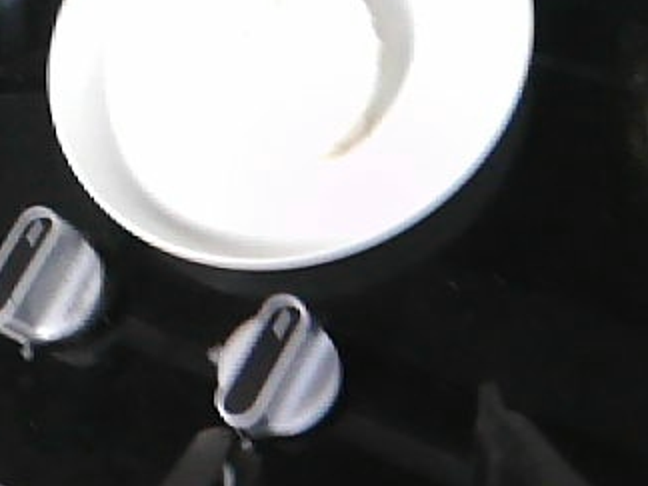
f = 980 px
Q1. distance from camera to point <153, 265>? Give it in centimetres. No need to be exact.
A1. 38cm.

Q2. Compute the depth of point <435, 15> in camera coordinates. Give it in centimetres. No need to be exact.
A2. 38cm.

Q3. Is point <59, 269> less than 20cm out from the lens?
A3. Nope.

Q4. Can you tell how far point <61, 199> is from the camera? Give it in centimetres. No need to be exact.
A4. 39cm.

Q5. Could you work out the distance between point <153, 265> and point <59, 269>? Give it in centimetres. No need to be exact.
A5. 4cm.

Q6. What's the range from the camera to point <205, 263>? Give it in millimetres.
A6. 348mm.

